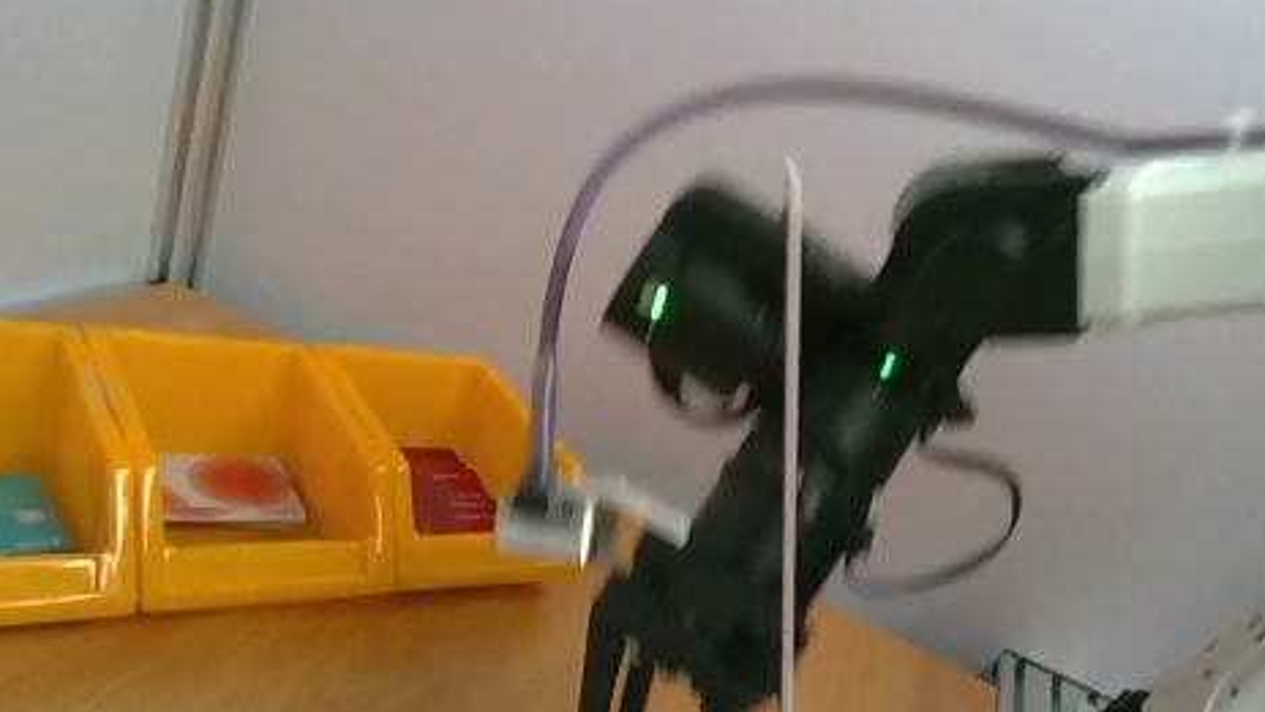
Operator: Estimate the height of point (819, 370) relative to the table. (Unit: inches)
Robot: ~10 inches
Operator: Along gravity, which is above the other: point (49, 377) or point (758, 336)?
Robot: point (758, 336)
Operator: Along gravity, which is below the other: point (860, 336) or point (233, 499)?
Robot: point (233, 499)
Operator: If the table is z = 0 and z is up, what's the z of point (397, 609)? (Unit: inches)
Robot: ~0 inches
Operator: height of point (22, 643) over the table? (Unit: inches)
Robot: ~0 inches
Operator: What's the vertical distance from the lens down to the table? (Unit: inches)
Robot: ~15 inches
